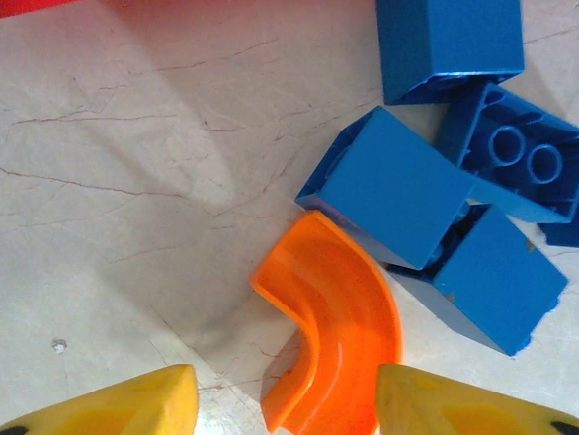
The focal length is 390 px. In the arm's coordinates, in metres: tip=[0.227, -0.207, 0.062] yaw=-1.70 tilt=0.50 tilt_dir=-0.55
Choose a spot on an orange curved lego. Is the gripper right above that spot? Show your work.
Orange curved lego: at (343, 356)
Where the gripper would land: (257, 338)
Offset right in the image ≈ 0.026 m
Offset up in the image ≈ -0.004 m
Image right, in the arm's axes = (cos(yaw), sin(yaw)) = (cos(-1.70), sin(-1.70)) = (-0.129, -0.992)
Image up, in the arm's axes = (-sin(yaw), cos(yaw)) = (0.992, -0.129)
Move = offset right × image right + offset up × image up = 0.026 × (-0.129, -0.992) + (-0.004) × (0.992, -0.129) = (-0.007, -0.025) m
Target = tip + move = (0.227, -0.207) + (-0.007, -0.025) = (0.220, -0.232) m
Length of the move = √((-0.007)² + (-0.025)²) = 0.026 m
Lined up (within 0.02 m)? 0.026 ≥ 0.02, so no
